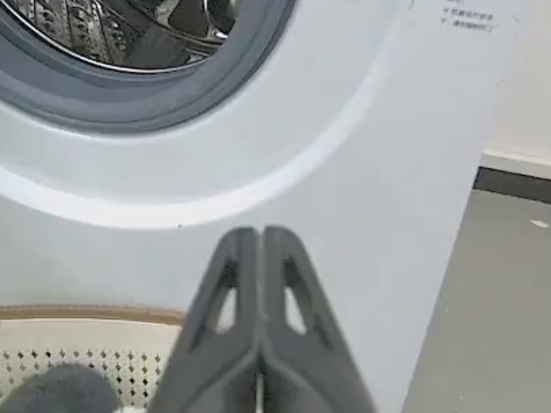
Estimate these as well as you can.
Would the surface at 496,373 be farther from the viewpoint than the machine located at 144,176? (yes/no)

Yes.

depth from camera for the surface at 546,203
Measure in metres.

1.039 m.

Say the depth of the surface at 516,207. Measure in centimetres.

102.9 cm.

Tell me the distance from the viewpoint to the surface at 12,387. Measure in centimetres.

62.6 cm.

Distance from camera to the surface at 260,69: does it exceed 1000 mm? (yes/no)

No.

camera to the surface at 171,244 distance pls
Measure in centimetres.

55.5 cm.

